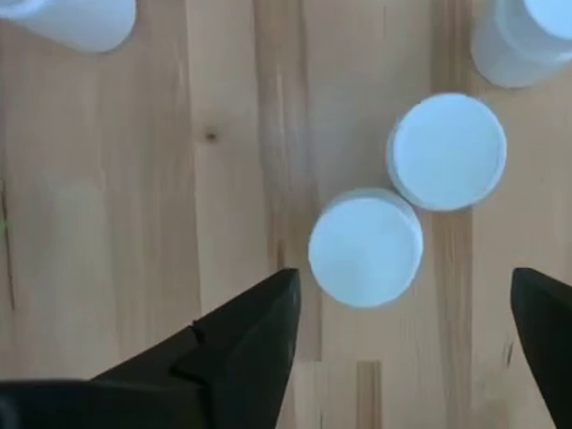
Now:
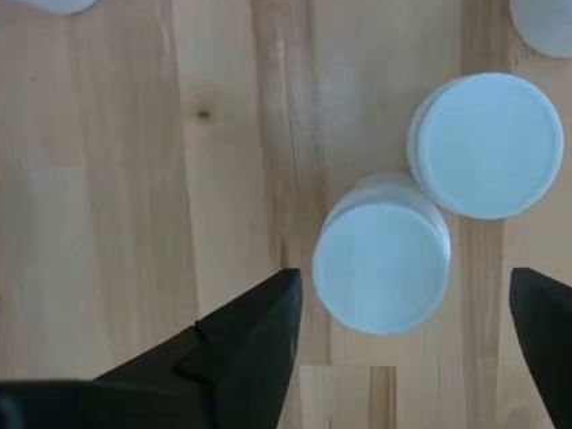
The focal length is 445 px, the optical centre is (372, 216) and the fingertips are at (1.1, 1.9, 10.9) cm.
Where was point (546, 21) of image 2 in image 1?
[496, 57]
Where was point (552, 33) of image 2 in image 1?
[502, 67]
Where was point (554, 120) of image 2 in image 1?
[499, 130]
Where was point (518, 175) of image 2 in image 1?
[472, 171]
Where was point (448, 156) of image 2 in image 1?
[417, 157]
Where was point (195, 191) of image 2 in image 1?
[202, 204]
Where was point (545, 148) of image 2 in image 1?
[492, 150]
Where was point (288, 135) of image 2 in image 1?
[285, 154]
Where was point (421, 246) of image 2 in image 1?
[399, 235]
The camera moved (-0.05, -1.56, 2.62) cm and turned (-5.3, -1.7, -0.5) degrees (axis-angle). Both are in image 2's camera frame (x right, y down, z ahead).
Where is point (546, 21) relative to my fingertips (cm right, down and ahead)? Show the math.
Same point in image 1: (496, 57)
Lens distortion: small
Corrected for the turn = (496, 57) rotated by (5.3, 1.7, 0.5) degrees = (517, 8)
Shift in x = 517 − 546 = -29 px
Pixels from centre = 517 − 372 = 145 px
Depth = (focal length × move right − pixels from centre × move ahead) ÷ shift = (445 × (-0.05) − 145 × 2.62) ÷ (-29) = (-22.25 − 379.9) ÷ (-29) = -402.15 ÷ (-29) = 13.9 cm
Right of the camera = (x − centre x) × depth ÷ focal length = (546 − 372) × 13.9 ÷ 445 = 5.4 cm
Down from the camera = (y − centre y) × depth ÷ focal length = (21 − 216) × 13.9 ÷ 445 = -6.1 cm
From the fingertips = (right, down, depth) − fingertips = (5.4, -6.1, 13.9) − (1.1, 1.9, 10.9) = (4.3, -8.0, 3.0) cm
Would the fingertips close on that exact spot? no
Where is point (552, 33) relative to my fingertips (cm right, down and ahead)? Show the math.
Same point in image 1: (502, 67)
Lens distortion: small
Corrected for the turn = (502, 67) rotated by (5.3, 1.7, 0.5) degrees = (523, 19)
Shift in x = 523 − 552 = -29 px
Pixels from centre = 523 − 372 = 151 px
Depth = (focal length × move right − pixels from centre × move ahead) ÷ shift = (445 × (-0.05) − 151 × 2.62) ÷ (-29) = (-22.25 − 395.62) ÷ (-29) = -417.87 ÷ (-29) = 14.4 cm
Right of the camera = (x − centre x) × depth ÷ focal length = (552 − 372) × 14.4 ÷ 445 = 5.8 cm
Down from the camera = (y − centre y) × depth ÷ focal length = (33 − 216) × 14.4 ÷ 445 = -5.9 cm
From the fingertips = (right, down, depth) − fingertips = (5.8, -5.9, 14.4) − (1.1, 1.9, 10.9) = (4.7, -7.8, 3.5) cm
Would the fingertips close on that exact spot? no
